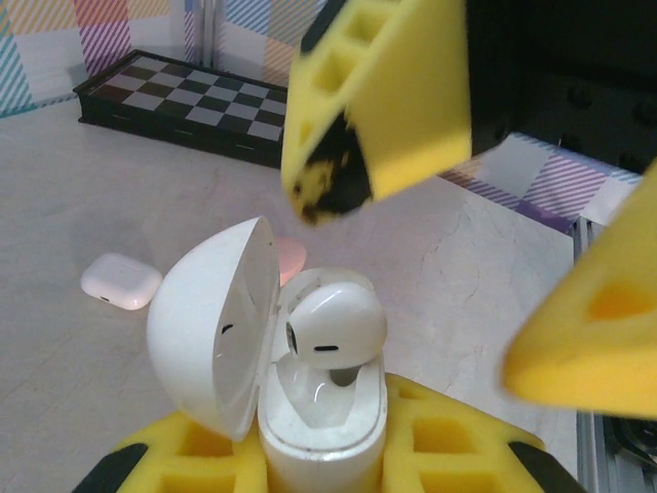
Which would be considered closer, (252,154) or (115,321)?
(115,321)

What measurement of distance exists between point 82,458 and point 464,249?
1.429 ft

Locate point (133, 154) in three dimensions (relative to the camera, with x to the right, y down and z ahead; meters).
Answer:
(-0.233, -0.115, 0.494)

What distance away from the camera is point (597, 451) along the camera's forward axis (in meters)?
0.34

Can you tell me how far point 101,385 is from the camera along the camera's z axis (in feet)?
0.93

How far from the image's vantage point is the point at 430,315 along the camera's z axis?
406 mm

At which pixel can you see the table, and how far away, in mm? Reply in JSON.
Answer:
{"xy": [482, 268], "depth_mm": 484}

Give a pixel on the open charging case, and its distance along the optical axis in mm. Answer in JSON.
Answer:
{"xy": [320, 437], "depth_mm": 56}

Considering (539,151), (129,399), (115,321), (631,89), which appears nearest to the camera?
(631,89)

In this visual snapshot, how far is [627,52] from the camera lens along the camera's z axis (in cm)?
8.9

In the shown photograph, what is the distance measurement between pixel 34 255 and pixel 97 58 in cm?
38.6

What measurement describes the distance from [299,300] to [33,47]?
62.2cm

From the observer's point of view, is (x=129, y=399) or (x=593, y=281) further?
(x=129, y=399)

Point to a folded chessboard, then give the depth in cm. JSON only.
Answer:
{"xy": [185, 103], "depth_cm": 53.6}

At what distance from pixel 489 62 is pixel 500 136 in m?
0.03

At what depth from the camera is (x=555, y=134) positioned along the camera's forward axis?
11.4 cm

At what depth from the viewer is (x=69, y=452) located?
0.25m

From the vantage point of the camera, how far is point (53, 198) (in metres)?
0.41

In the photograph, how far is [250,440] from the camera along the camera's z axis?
0.06 meters

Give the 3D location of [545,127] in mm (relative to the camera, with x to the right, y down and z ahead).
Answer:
(64, -35, 116)

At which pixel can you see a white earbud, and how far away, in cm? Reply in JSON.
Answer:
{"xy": [334, 327], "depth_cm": 6.2}
